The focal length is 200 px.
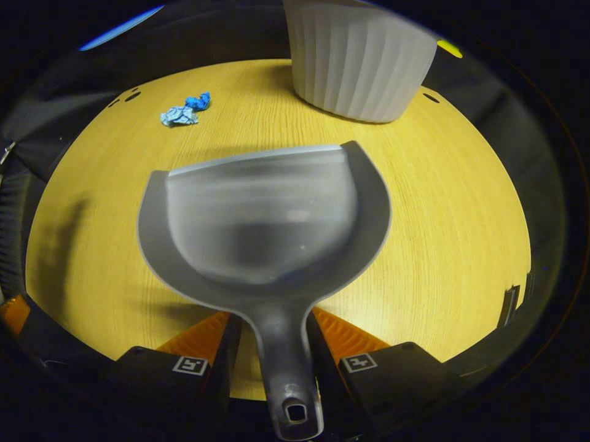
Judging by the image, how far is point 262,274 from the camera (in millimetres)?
146

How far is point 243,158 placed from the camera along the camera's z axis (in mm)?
174

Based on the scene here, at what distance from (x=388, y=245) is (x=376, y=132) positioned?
167 millimetres

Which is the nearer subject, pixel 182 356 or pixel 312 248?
pixel 182 356

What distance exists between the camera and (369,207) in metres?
0.159

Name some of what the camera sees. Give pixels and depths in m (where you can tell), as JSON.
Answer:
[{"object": "worktop", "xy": [456, 202]}, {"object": "garbage bin", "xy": [359, 61]}, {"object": "dustpan", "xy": [265, 221], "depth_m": 0.161}]

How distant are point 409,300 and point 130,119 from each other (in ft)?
1.663

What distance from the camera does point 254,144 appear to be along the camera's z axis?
0.652ft

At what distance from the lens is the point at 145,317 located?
12.3 centimetres

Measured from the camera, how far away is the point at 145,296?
130 millimetres

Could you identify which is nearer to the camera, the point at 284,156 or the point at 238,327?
the point at 238,327

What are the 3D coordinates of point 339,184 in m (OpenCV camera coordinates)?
(0.042, -0.038, 0.176)

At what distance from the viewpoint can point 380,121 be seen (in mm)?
219

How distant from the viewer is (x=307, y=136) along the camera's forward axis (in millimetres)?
208

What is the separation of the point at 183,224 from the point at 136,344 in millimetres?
155

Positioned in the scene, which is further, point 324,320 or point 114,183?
point 114,183

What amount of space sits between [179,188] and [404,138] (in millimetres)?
287

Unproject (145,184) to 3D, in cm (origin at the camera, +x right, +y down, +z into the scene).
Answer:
(-16.7, -4.9, 17.2)
